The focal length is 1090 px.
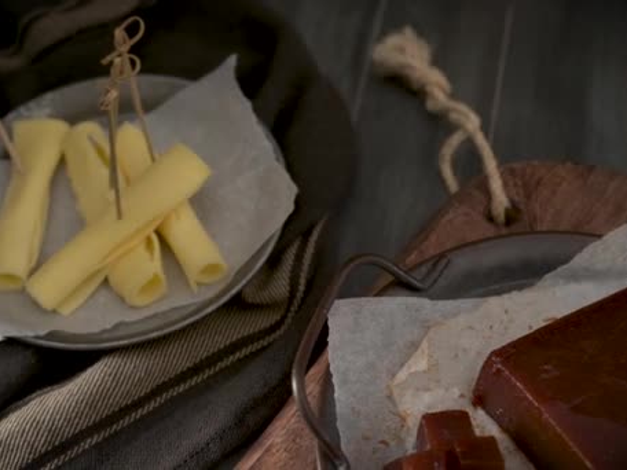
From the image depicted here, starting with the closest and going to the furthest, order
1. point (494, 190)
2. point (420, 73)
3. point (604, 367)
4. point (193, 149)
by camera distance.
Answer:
point (604, 367) < point (494, 190) < point (193, 149) < point (420, 73)

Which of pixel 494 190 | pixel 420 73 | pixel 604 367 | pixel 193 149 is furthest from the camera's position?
pixel 420 73

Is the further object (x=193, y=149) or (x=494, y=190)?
(x=193, y=149)

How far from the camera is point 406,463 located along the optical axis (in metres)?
0.48

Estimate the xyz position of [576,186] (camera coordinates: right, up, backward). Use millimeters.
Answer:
(160, 30, -662)

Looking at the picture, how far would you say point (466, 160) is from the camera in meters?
0.90

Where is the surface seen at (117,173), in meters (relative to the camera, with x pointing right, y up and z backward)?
(-0.12, 0.04, -0.68)

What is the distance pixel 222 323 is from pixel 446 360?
7.6 inches

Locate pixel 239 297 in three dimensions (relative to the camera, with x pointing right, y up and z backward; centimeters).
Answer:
(-5, -4, -72)

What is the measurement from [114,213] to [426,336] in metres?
0.24

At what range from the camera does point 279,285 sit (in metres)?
0.71

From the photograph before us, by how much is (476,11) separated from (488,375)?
0.59 metres

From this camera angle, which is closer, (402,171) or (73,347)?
(73,347)

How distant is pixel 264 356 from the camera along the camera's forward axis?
0.69 metres

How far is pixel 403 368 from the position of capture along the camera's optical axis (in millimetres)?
553

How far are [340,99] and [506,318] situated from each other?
11.9 inches

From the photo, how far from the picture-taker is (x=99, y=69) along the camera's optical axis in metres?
0.86

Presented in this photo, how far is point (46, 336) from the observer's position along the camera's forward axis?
2.24ft

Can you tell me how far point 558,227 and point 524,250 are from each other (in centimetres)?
7

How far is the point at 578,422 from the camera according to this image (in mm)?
493

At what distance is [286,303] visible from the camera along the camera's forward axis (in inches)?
27.8

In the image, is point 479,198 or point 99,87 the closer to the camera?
point 479,198

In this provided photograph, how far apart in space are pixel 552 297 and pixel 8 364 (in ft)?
1.12
